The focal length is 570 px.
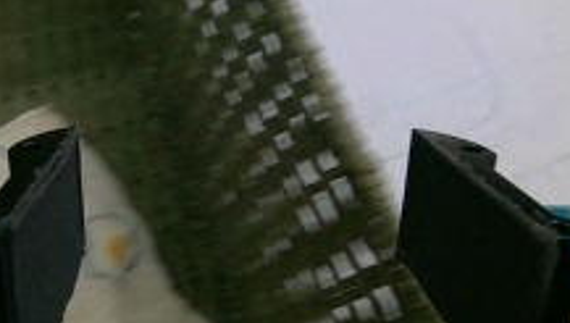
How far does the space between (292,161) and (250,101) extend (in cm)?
2.6

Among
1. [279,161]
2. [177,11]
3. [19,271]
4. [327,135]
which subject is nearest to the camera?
[19,271]

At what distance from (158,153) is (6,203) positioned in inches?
6.83

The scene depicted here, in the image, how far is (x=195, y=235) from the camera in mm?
236

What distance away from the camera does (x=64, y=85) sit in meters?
0.239

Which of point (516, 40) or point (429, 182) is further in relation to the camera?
point (516, 40)

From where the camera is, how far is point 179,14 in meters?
0.211

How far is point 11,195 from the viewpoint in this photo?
74mm

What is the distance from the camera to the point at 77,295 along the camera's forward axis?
20.7 centimetres

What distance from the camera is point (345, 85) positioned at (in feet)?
1.017

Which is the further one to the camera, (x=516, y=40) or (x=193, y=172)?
(x=516, y=40)

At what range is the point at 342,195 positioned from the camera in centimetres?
15.6

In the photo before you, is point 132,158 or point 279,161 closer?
point 279,161

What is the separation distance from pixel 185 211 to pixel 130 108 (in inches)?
2.08

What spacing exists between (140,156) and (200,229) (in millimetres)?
41

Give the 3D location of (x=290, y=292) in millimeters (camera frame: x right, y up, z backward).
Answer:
(1, -43, -193)

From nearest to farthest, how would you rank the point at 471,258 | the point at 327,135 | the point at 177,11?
the point at 471,258
the point at 327,135
the point at 177,11

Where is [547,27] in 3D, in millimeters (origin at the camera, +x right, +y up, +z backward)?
(165, 86, -393)

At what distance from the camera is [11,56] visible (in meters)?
0.235

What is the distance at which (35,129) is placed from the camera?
22.4cm

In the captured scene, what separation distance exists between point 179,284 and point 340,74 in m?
0.145

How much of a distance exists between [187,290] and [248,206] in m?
0.054

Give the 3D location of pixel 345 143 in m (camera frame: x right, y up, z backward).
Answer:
(0.015, 0.005, -0.150)
